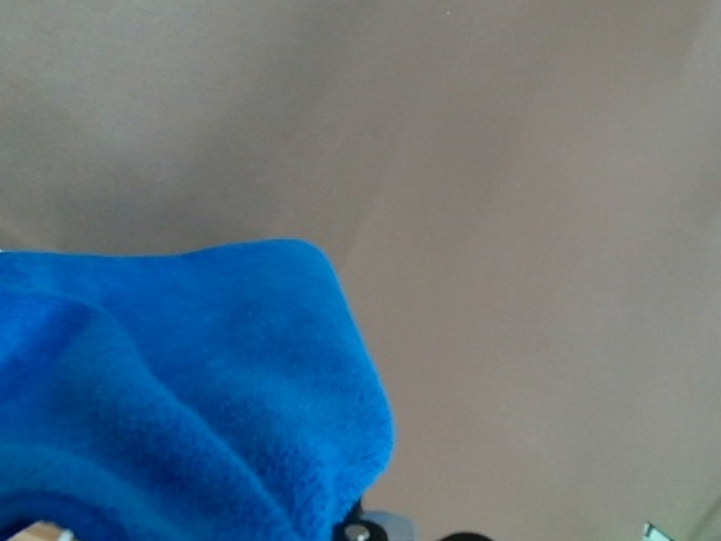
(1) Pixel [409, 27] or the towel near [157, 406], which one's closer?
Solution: towel near [157, 406]
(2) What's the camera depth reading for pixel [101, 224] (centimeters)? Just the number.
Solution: 33.8
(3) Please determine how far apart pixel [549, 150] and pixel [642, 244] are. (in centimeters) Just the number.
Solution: 14.0
